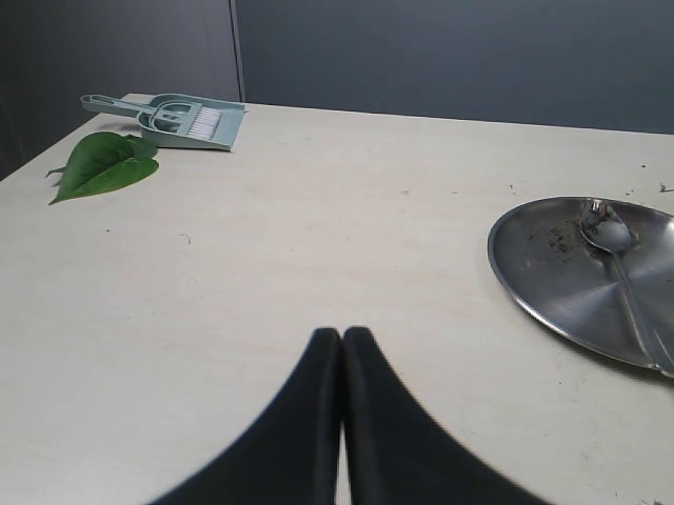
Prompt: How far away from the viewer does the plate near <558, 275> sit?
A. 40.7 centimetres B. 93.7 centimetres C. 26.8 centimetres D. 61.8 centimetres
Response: A

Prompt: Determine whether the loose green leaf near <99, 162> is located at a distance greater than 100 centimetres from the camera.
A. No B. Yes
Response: A

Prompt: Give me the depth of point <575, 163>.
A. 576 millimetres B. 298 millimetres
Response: A

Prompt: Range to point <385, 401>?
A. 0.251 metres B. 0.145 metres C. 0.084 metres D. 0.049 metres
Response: C

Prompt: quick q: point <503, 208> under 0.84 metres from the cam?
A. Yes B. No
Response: A

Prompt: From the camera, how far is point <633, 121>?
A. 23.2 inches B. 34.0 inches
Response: B

